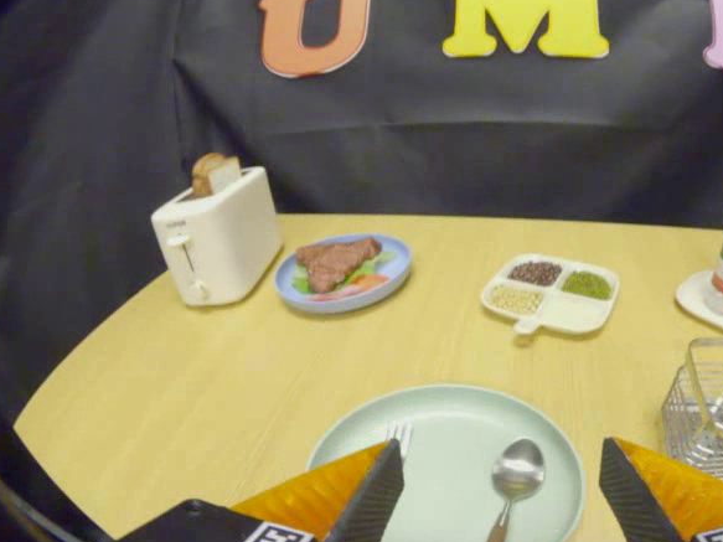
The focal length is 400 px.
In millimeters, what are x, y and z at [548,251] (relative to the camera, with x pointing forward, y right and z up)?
(571, 288, 36)

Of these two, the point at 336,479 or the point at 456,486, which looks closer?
the point at 336,479

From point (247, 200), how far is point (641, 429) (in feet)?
1.882

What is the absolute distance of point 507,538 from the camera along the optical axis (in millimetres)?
193

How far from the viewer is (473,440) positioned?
27.7 centimetres

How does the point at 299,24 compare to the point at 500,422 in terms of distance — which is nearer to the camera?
the point at 500,422

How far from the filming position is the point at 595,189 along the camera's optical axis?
739 mm

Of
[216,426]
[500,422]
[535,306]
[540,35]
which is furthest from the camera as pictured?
[540,35]

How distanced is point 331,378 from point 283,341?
3.92 inches

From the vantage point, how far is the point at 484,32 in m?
0.671

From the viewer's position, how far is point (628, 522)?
0.263ft

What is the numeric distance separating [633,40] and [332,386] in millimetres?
894

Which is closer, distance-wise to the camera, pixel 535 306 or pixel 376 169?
pixel 535 306

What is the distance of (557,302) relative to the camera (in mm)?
426

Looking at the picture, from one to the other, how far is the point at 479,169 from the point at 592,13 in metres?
0.484

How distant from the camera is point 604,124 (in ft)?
2.189

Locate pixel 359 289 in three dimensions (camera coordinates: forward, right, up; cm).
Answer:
(50.8, -0.4, -2.6)

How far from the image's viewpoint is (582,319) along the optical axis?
388mm

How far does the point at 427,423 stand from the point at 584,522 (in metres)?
0.154

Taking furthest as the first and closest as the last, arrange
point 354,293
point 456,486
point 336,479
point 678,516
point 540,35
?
point 540,35 > point 354,293 > point 456,486 > point 336,479 > point 678,516

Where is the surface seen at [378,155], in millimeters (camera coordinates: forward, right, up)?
(879, 26, 296)

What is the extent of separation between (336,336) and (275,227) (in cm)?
29.9

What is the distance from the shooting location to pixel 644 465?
0.295 feet
